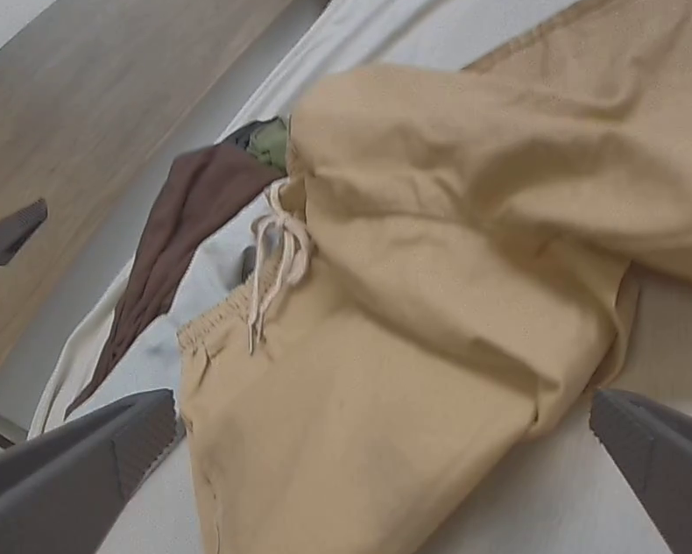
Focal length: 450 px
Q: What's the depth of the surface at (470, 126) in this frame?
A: Looks like 0.169 metres.
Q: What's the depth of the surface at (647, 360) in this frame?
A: Looks like 0.138 metres.
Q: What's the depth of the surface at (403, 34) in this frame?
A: Looks like 0.508 metres.
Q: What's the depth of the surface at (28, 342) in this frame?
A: Looks like 0.787 metres.
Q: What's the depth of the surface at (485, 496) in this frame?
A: Looks like 0.159 metres.
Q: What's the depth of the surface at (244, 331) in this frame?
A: Looks like 0.333 metres.
